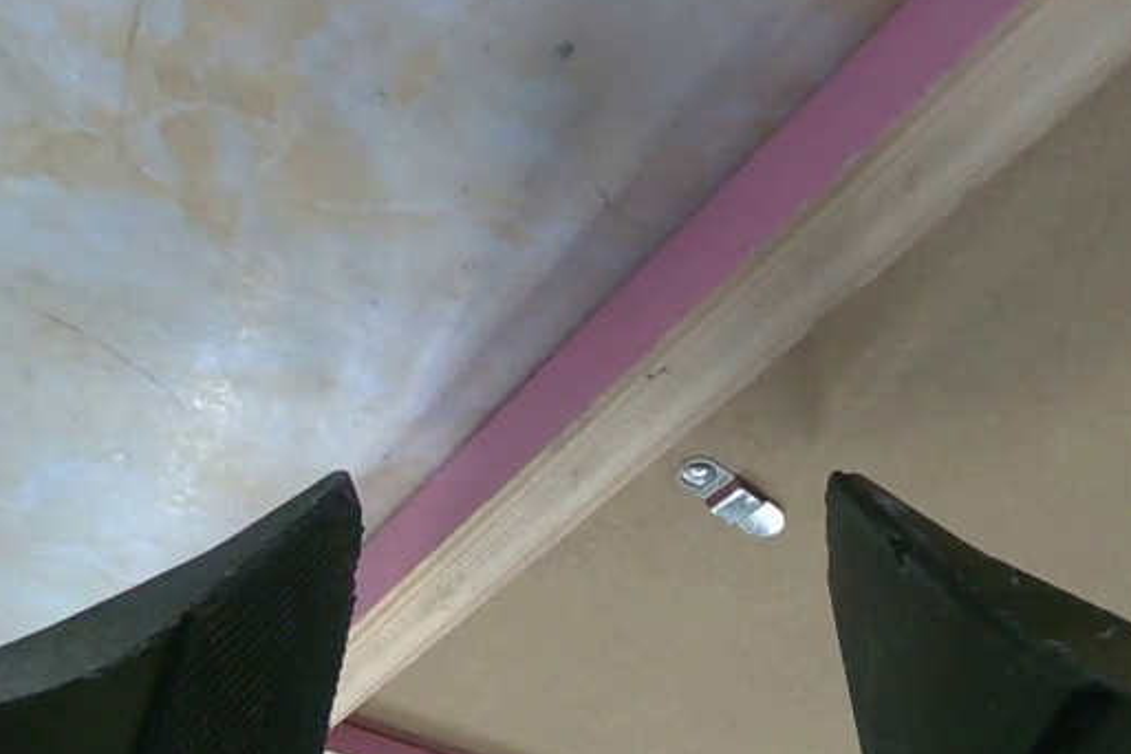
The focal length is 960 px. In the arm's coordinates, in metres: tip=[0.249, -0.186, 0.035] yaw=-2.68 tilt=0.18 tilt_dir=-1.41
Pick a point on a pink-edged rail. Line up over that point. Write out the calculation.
Pink-edged rail: pixel (790, 267)
Going straight down, the gripper lands at: (592, 489)
Error right in the picture ≈ 0.025 m
Error up in the picture ≈ 0.043 m
Picture right, in the arm's axes = (cos(yaw), sin(yaw)) = (cos(-2.68), sin(-2.68)) = (-0.895, -0.445)
Picture up, in the arm's axes = (-sin(yaw), cos(yaw)) = (0.445, -0.895)
Move = error right * picture right + error up * picture up = 0.025 * (-0.895, -0.445) + 0.043 * (0.445, -0.895) = (-0.003, -0.050) m
Goal = tip + move = (0.249, -0.186) + (-0.003, -0.050) = (0.246, -0.236) m
Distance to move = sqrt((-0.003)^2 + (-0.050)^2) = 0.050 m
Lined up to begin with (within 0.02 m)? 0.050 >= 0.02, so no
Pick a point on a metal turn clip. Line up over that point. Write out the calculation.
Metal turn clip: pixel (733, 499)
Going straight down, the gripper lands at: (592, 489)
Error right in the picture ≈ 0.029 m
Error up in the picture ≈ -0.025 m
Picture right, in the arm's axes = (cos(yaw), sin(yaw)) = (cos(-2.68), sin(-2.68)) = (-0.895, -0.445)
Picture up, in the arm's axes = (-sin(yaw), cos(yaw)) = (0.445, -0.895)
Move = error right * picture right + error up * picture up = 0.029 * (-0.895, -0.445) + (-0.025) * (0.445, -0.895) = (-0.037, 0.009) m
Goal = tip + move = (0.249, -0.186) + (-0.037, 0.009) = (0.212, -0.177) m
Distance to move = sqrt((-0.037)^2 + 0.009^2) = 0.038 m
Lined up to begin with (within 0.02 m)? 0.038 >= 0.02, so no
